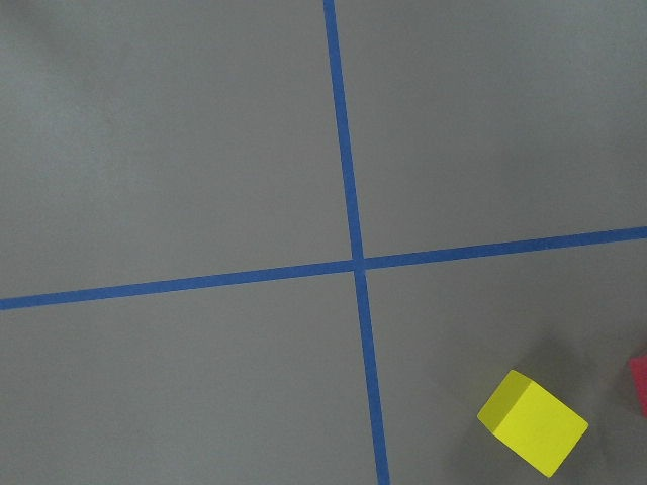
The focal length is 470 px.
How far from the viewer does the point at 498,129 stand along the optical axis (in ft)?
1.351

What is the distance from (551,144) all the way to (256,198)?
0.862ft

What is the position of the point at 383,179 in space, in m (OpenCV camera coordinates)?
(0.053, -0.058, 0.415)

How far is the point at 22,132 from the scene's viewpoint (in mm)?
441

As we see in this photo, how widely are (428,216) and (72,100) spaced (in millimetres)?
348

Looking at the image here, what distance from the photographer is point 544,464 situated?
1.105 ft

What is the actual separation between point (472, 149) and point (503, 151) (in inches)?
1.06

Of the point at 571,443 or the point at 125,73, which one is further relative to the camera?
the point at 125,73

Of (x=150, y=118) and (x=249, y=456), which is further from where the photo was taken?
(x=150, y=118)

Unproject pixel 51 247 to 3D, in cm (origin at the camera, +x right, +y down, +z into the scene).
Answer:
(-25.0, 0.2, 43.0)

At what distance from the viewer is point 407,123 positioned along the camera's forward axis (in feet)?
1.370

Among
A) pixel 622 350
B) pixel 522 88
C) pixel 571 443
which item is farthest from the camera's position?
pixel 522 88

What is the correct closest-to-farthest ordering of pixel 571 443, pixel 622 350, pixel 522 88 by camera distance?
1. pixel 571 443
2. pixel 622 350
3. pixel 522 88

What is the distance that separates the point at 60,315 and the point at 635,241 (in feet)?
1.664

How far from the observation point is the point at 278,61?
16.95 inches

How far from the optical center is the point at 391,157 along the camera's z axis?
0.416m

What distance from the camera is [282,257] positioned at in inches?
16.33

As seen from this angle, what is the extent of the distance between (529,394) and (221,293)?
260 millimetres

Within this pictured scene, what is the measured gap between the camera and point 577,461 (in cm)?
38.3

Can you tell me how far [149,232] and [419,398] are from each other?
27.8cm

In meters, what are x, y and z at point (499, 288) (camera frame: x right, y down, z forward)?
(0.150, 0.037, 0.400)

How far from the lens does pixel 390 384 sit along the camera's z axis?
15.71 inches

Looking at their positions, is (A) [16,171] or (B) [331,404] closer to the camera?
(B) [331,404]
